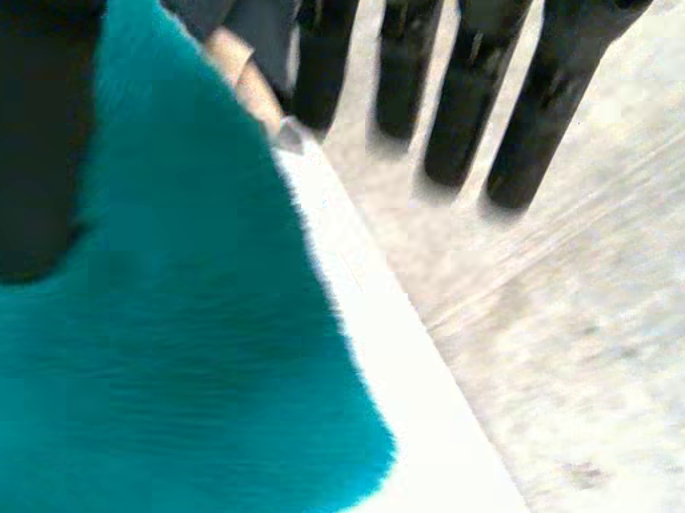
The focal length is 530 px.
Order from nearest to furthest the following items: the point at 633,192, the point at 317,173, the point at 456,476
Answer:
1. the point at 456,476
2. the point at 633,192
3. the point at 317,173

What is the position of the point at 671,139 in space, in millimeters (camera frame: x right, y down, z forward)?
(321, -115, 528)

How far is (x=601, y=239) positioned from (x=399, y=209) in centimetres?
24.0

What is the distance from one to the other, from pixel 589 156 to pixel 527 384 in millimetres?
249

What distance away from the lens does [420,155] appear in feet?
2.248

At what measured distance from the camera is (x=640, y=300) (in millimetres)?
512

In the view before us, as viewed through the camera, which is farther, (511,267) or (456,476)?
(511,267)

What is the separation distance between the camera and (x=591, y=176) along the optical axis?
562 mm

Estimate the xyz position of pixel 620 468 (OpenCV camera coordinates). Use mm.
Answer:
(257, 197, 491)

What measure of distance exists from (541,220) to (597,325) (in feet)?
0.411

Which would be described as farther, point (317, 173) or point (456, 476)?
point (317, 173)

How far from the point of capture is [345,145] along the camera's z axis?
758mm

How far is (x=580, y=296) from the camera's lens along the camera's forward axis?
1.782 ft

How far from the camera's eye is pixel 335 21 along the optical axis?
14.1cm

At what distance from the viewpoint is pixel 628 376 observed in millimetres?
504

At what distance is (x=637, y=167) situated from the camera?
539 mm

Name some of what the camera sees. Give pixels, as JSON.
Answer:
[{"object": "towel", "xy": [97, 393]}]

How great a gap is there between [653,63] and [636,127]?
68 millimetres
